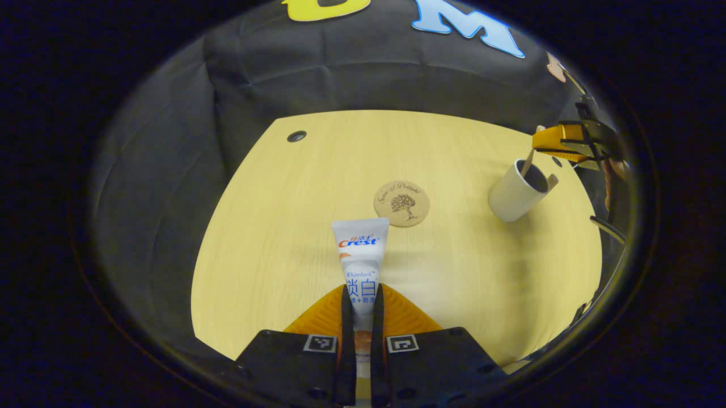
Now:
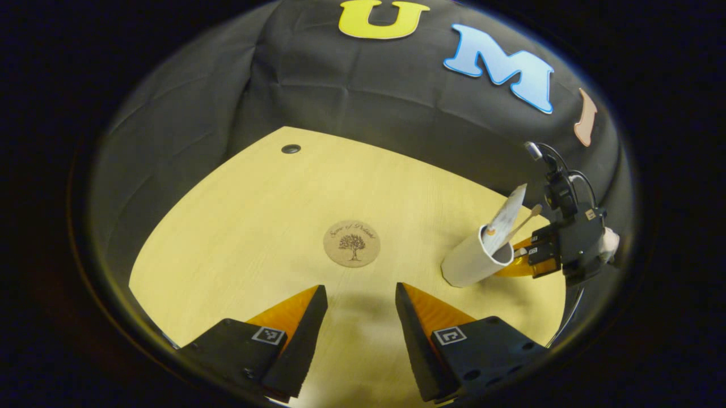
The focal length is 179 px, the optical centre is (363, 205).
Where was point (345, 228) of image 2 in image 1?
[389, 191]
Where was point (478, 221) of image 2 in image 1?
[500, 155]
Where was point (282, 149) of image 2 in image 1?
[288, 139]
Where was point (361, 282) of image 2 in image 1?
[426, 237]
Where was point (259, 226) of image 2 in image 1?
[305, 216]
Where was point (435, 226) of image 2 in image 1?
[467, 170]
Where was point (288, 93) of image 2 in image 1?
[266, 87]
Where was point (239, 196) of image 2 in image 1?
[269, 196]
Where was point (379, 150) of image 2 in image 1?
[382, 113]
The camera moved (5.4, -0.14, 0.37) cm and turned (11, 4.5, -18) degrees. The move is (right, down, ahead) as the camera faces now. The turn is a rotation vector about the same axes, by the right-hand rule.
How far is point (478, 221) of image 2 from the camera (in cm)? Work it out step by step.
Same point in image 1: (500, 155)
Lens distortion: too large to triangulate
Estimated depth ≈ 40.6 cm
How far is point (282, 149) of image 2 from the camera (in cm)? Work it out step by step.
Same point in image 1: (288, 139)
Lens distortion: too large to triangulate
Estimated depth ≈ 47.4 cm
